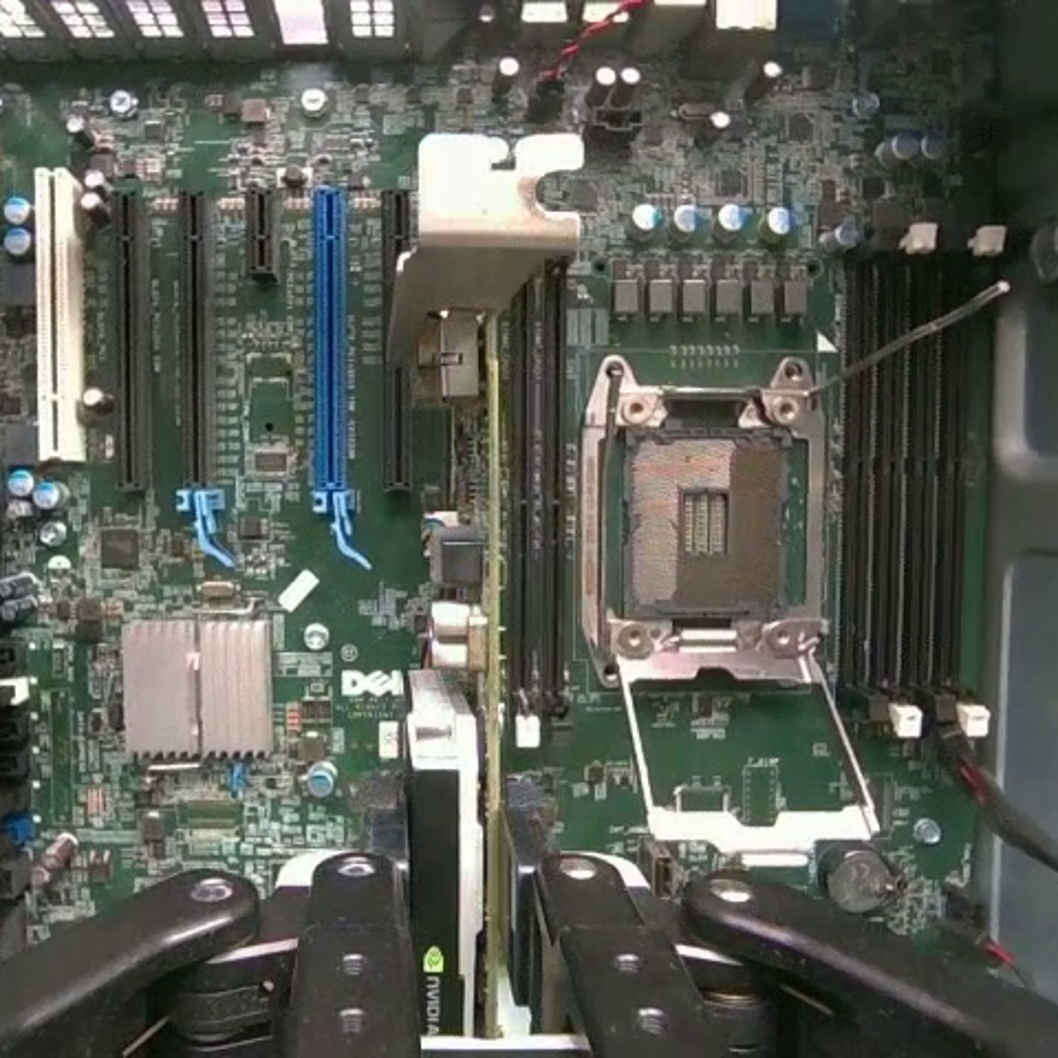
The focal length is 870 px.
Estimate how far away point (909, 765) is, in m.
0.28
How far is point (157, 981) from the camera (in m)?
0.09
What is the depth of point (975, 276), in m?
0.27
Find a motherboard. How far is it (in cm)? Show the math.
Location: (675, 556)
Edge pixels: (3, 495), (981, 468)
Size in the image = √((981 − 3)² + (495 − 468)²) = 978 px
True size ≈ 30.6 cm
Distance = focal length × true size ÷ size in the image = 870 × 30.6 ÷ 978 = 27.2 cm
